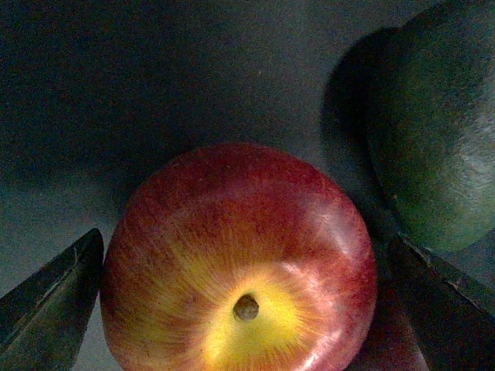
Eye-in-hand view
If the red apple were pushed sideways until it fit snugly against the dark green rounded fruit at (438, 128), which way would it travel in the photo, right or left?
Right
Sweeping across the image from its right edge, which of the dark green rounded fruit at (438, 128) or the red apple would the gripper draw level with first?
The dark green rounded fruit
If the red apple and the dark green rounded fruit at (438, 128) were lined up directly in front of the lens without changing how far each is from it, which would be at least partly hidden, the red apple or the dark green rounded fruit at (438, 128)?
The dark green rounded fruit
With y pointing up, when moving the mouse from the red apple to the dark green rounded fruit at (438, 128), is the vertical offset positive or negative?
Positive
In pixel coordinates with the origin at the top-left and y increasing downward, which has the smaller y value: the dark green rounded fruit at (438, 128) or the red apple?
The dark green rounded fruit
